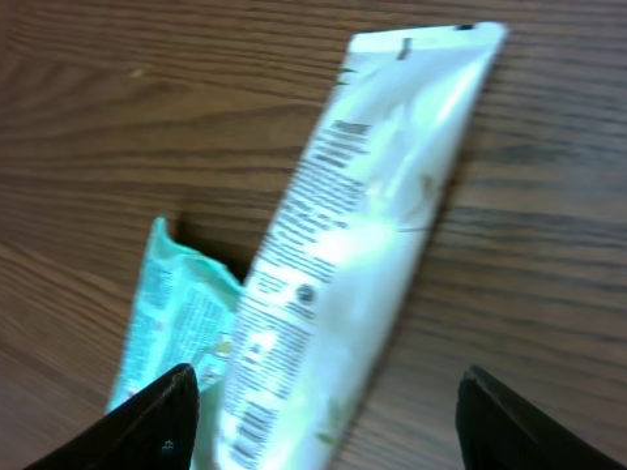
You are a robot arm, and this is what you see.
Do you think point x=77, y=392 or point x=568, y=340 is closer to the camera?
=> point x=568, y=340
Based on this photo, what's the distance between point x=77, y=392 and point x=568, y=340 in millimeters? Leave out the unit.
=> 280
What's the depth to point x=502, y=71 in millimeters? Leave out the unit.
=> 158
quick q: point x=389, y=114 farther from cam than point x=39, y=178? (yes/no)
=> No
